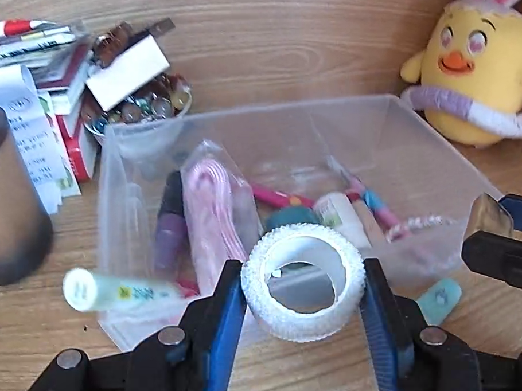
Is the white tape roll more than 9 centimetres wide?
no
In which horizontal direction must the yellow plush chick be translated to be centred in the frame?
left
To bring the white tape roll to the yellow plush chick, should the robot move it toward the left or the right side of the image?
right
